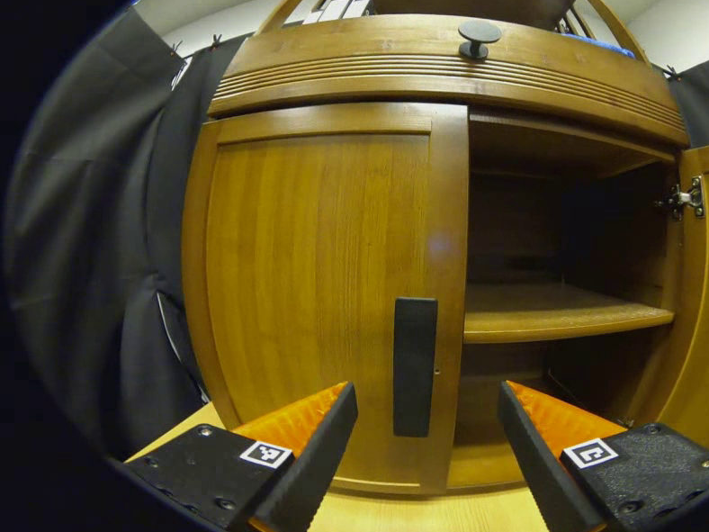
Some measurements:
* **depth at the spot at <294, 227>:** 24.8 cm
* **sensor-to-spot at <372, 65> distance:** 21.2 cm
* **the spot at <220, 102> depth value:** 25.0 cm
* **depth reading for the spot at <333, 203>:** 23.8 cm
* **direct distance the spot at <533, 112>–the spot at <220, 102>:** 32.9 cm
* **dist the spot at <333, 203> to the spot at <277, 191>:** 5.6 cm
